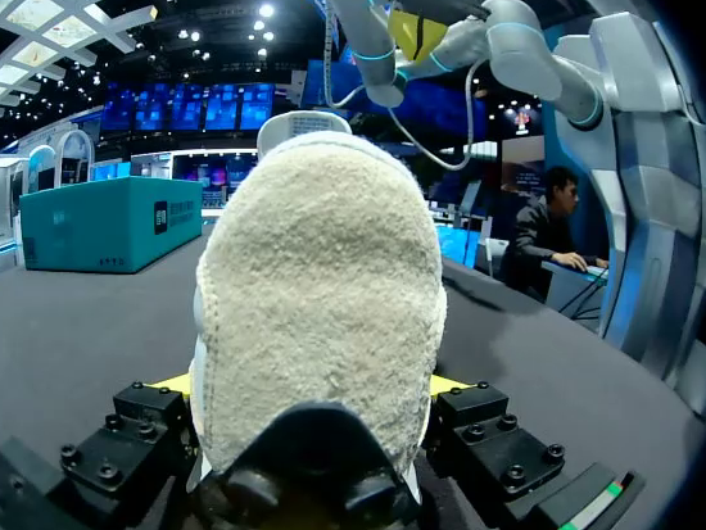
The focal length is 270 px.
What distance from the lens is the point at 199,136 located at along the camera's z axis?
4.436 m

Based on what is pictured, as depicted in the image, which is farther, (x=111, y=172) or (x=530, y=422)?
(x=111, y=172)

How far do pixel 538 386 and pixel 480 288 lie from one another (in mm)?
264

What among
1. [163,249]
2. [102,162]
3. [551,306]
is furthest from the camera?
[102,162]

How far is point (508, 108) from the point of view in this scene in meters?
3.883

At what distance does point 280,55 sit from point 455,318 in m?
6.002

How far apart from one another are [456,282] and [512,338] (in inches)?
7.39

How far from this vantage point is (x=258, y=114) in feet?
15.193

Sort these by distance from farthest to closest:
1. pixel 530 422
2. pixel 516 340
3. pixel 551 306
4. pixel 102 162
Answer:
1. pixel 102 162
2. pixel 551 306
3. pixel 516 340
4. pixel 530 422

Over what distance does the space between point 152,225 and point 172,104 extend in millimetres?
5881

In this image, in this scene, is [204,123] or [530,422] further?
[204,123]

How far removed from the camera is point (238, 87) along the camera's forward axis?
4327 mm

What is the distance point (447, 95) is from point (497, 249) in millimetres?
2739

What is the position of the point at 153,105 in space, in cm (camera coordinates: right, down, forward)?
(-399.8, -341.9, 377.0)

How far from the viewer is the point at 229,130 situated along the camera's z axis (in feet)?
14.977

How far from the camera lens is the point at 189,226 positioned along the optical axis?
0.523 m

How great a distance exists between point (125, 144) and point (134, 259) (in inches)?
244.21

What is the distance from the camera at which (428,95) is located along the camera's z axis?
306.6 cm

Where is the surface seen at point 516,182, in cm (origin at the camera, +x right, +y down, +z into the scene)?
(283.9, -141.1, 390.8)

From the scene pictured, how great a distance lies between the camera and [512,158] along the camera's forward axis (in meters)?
3.927

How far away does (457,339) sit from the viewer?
232mm

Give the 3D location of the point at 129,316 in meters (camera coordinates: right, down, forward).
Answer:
(-0.208, 0.047, 0.187)

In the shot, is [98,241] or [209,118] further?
[209,118]
